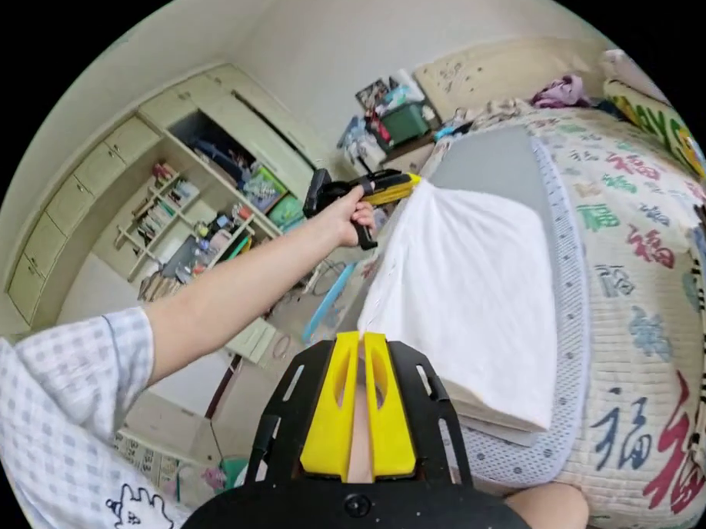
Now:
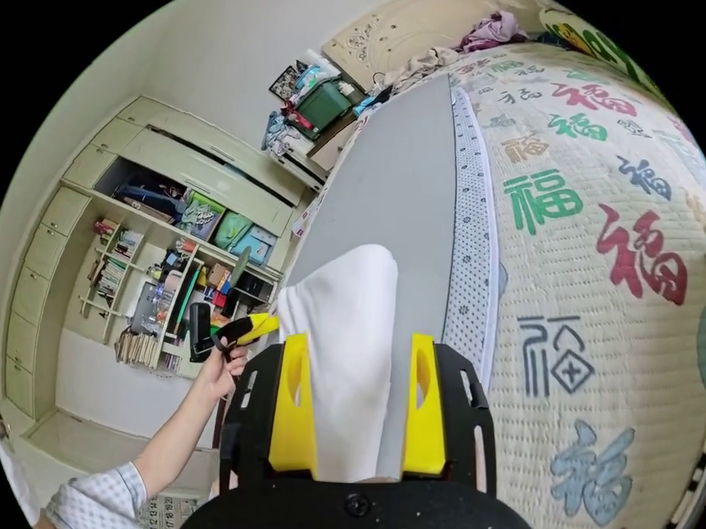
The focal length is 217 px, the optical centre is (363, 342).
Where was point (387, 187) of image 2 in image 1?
[493, 192]
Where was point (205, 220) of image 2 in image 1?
[266, 195]
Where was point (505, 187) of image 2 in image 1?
[577, 208]
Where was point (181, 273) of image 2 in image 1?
[231, 235]
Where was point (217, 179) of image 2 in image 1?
[286, 161]
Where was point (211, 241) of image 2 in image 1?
[267, 215]
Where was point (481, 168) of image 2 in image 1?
[562, 195]
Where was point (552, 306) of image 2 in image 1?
[609, 262]
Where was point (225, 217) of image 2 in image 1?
[285, 199]
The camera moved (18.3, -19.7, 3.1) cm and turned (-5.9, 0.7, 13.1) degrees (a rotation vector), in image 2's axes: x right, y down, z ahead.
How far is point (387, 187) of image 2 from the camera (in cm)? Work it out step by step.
Same point in image 1: (493, 192)
Lens distortion: too large to triangulate
Depth by eye ≈ 34.8 cm
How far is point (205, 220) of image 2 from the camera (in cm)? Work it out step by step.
Same point in image 1: (266, 195)
Lens distortion: too large to triangulate
Depth by eye ≈ 144.6 cm
